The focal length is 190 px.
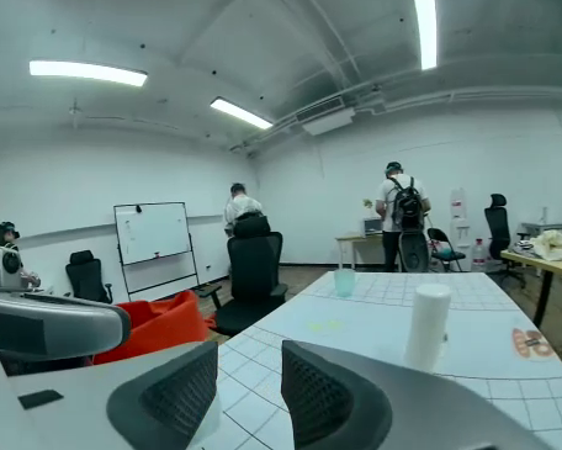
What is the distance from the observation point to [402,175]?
1.89m

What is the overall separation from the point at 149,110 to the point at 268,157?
115.67 inches

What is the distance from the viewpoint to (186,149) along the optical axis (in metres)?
3.37

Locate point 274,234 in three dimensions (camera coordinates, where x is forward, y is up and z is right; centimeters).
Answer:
(155.6, -8.1, -5.5)

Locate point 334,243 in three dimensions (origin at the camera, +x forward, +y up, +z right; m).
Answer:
(3.863, -0.370, 1.121)

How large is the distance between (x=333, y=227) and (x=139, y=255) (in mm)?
3595

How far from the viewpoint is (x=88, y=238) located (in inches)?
71.44

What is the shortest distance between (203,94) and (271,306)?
10.819 feet

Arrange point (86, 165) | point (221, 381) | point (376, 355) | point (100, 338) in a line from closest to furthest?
point (100, 338) → point (221, 381) → point (376, 355) → point (86, 165)

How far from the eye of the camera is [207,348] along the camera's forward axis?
0.08m

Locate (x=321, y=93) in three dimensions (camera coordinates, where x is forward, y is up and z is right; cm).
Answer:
(331.4, 255.6, 83.1)

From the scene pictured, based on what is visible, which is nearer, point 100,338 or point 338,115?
point 100,338

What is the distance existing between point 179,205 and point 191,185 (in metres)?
0.57

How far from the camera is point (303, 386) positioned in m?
0.07

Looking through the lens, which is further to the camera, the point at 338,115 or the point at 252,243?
the point at 338,115

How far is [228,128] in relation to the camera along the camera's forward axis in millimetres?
3795

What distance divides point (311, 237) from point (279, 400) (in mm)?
3962

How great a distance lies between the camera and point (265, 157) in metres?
4.80

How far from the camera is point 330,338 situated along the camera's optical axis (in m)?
0.42

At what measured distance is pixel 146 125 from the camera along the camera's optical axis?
102.51 inches

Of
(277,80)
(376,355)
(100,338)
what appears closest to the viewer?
(100,338)

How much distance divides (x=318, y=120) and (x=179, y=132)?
2.64m
